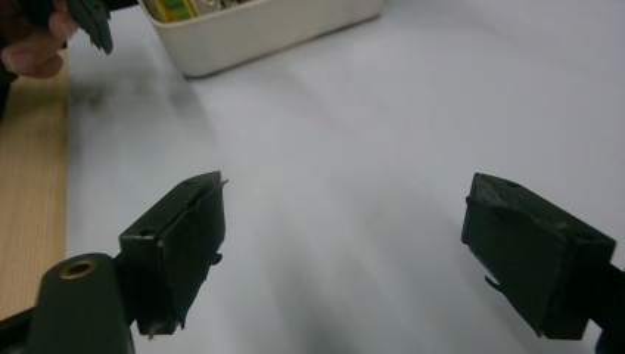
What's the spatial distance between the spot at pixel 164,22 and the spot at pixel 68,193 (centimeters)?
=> ~14.0cm
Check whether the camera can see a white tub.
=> yes
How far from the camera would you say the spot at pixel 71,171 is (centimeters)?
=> Roughly 21.4cm from the viewpoint.
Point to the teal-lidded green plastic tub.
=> I can't spot any teal-lidded green plastic tub.
